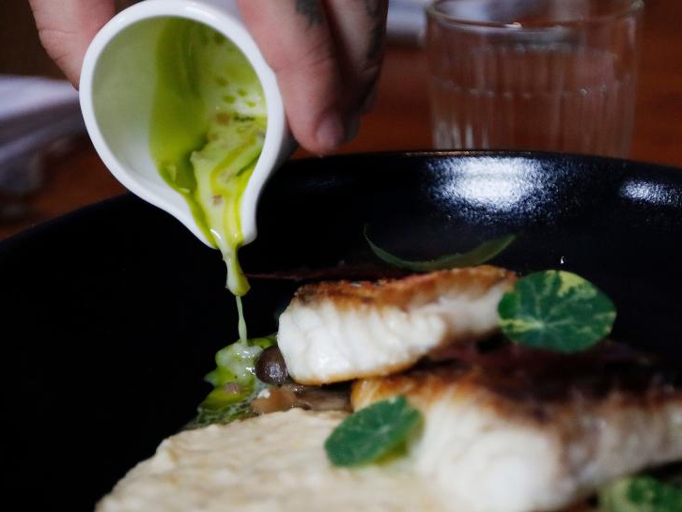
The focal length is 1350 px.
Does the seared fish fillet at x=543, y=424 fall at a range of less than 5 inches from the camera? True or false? False
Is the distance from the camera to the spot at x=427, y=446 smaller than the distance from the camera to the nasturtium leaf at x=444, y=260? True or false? True
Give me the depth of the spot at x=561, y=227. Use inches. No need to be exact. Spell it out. Fifteen inches
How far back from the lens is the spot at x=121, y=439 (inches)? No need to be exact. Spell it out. Thirteen inches
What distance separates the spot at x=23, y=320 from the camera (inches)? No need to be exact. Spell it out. Thirteen inches
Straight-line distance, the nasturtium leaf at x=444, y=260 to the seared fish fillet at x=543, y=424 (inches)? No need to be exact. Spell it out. Three inches
